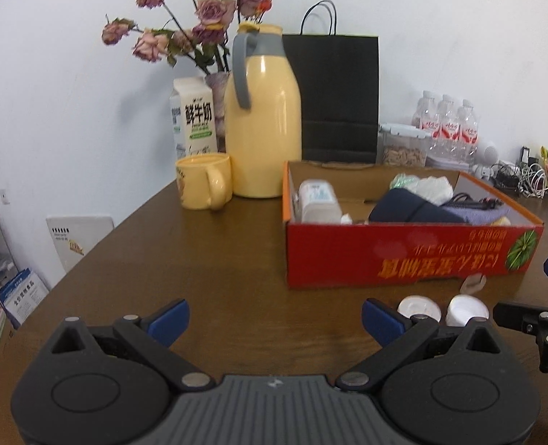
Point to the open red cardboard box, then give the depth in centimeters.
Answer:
(405,256), 22.9 centimeters

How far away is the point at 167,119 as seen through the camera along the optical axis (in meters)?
0.687

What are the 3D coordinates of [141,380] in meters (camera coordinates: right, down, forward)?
(-0.033, 0.038, 0.052)

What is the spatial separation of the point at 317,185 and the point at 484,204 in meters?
0.226

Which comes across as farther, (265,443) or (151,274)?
(151,274)

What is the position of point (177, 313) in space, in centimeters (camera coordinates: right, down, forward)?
(-4.8, 4.5, 12.3)

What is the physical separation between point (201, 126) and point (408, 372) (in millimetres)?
555

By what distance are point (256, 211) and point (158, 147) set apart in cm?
47.5

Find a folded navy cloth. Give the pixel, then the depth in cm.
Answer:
[409, 211], 29.5 cm

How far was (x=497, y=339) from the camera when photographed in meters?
0.062

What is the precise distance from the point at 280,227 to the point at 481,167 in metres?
0.644

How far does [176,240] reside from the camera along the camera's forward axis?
350mm

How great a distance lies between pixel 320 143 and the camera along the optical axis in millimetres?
571

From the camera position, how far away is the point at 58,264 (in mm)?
985

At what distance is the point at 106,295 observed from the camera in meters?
0.245

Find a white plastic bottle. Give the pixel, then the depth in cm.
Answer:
(320, 206), 27.7 cm

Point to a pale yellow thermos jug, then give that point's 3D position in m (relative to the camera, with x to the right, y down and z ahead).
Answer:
[261, 130], at (-0.021, -0.153, 0.430)

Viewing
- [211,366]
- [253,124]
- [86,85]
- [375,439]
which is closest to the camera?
[375,439]

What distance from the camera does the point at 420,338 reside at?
0.074 meters

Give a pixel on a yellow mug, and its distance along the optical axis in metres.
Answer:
[203,186], 0.419 metres

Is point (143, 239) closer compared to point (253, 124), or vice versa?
point (143, 239)

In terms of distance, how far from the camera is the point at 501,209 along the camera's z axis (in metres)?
0.241
